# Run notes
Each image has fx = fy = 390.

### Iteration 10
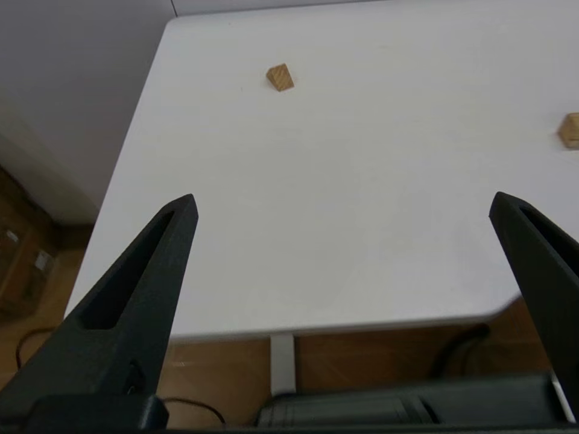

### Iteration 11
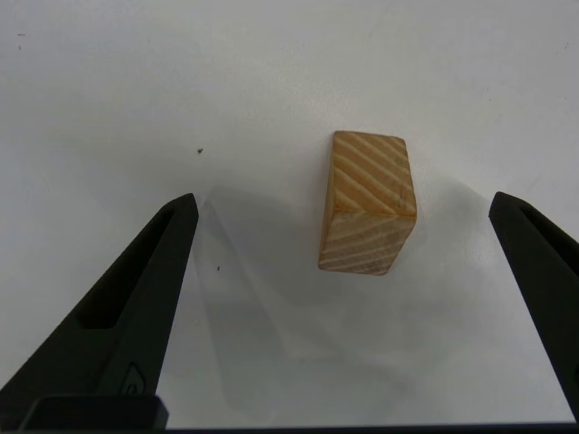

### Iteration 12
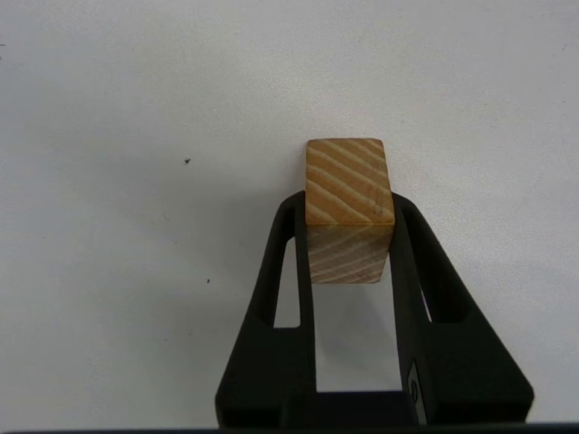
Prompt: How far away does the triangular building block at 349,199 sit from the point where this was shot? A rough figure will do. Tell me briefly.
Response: 109 mm, roughly.

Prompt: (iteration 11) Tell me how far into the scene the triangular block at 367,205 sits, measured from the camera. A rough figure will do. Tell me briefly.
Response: About 113 mm from the camera.

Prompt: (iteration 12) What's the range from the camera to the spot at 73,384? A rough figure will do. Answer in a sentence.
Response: I'd estimate 140 mm.

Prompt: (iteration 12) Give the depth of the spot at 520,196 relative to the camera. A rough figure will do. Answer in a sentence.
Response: It's about 133 mm away.

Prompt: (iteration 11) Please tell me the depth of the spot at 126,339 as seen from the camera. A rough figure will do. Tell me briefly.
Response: Maybe 75 mm.

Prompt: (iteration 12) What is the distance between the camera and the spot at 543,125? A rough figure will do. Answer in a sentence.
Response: I'd say 130 mm.

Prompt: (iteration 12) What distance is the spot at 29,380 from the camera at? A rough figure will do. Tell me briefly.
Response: Somewhere near 140 mm.

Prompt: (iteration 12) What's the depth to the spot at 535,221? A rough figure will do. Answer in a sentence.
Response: I'd estimate 135 mm.

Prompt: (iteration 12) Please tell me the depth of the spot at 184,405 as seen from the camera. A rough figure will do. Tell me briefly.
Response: 142 mm, roughly.

